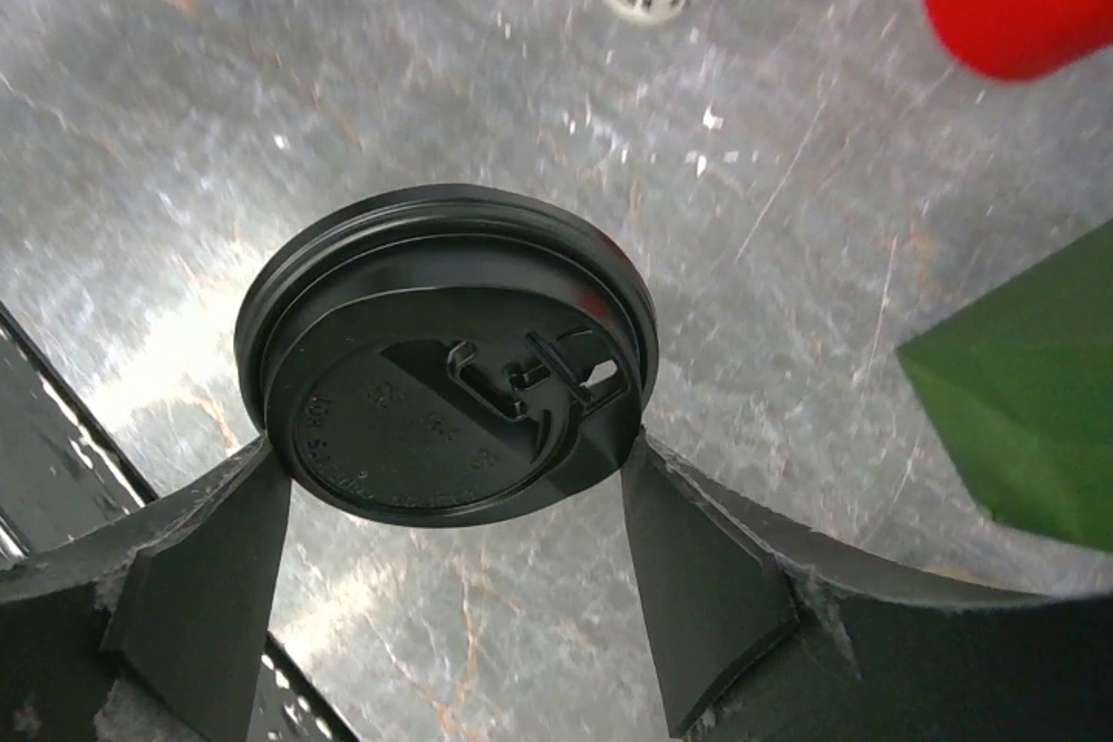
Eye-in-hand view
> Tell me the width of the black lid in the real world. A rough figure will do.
I'd estimate 0.08 metres.
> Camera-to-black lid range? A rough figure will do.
Approximately 0.12 metres.
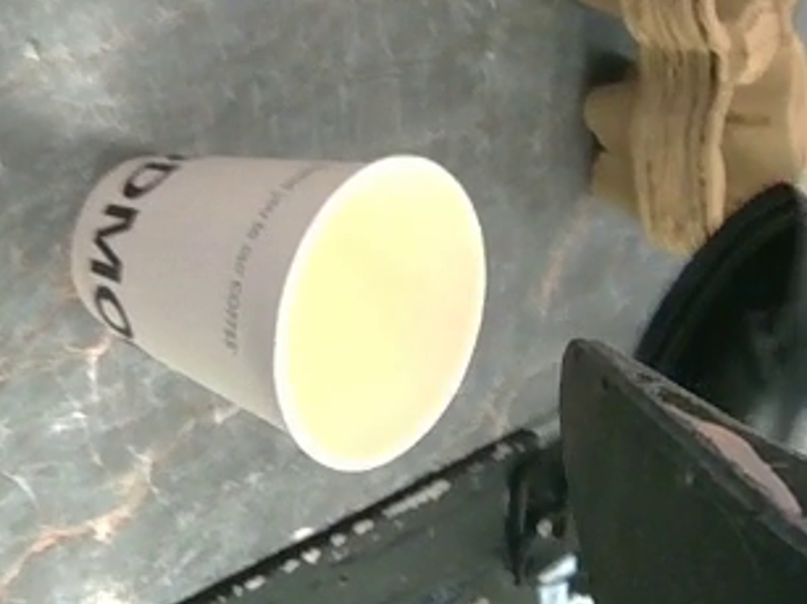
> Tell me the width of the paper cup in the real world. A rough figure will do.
I'd estimate 0.07 metres.
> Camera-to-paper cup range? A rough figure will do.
Approximately 0.29 metres.
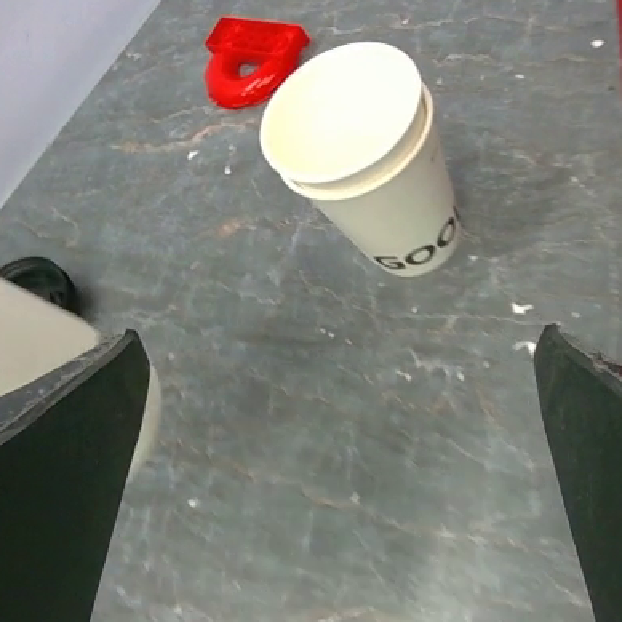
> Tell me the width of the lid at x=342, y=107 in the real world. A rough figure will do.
I'd estimate 0.09 metres.
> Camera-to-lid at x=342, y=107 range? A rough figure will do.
Approximately 0.35 metres.
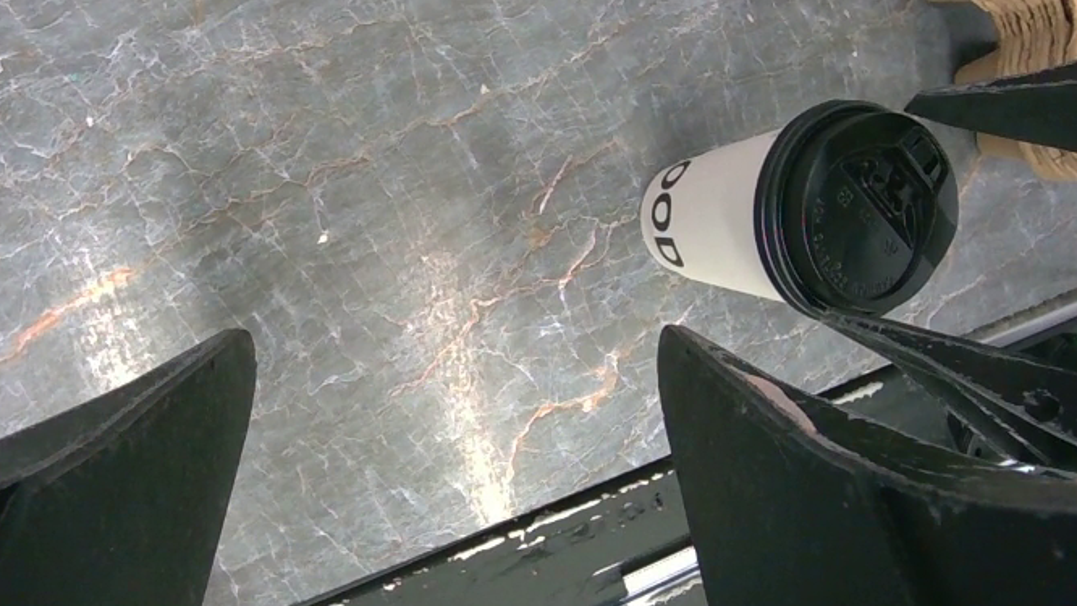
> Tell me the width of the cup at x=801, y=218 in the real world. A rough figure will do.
I'd estimate 0.07 metres.
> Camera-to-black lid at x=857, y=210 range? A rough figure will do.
Approximately 0.26 metres.
